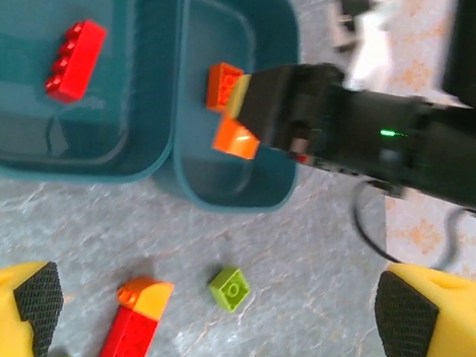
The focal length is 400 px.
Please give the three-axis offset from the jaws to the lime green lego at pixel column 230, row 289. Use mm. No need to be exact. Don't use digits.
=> right fourteen millimetres; down two hundred fifty-eight millimetres; forward two hundred thirty-seven millimetres
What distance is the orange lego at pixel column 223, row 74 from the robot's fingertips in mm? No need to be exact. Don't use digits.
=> three hundred fifty millimetres
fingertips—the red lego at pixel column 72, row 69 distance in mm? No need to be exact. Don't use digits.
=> two hundred fifty-eight millimetres
